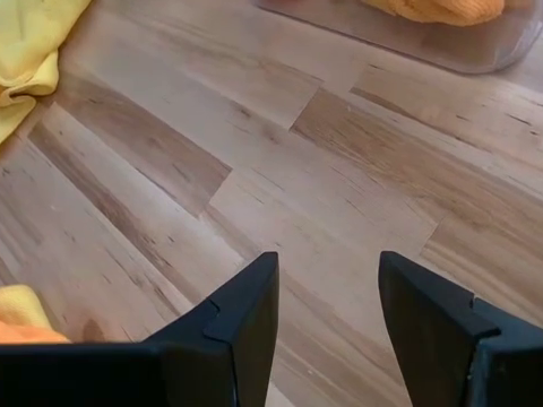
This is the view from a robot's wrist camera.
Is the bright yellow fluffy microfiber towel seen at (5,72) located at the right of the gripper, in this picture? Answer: no
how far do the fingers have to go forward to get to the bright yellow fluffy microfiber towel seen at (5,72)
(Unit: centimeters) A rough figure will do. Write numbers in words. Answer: twenty-eight centimetres
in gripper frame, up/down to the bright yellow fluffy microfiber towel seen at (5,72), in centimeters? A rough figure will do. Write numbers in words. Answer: five centimetres up
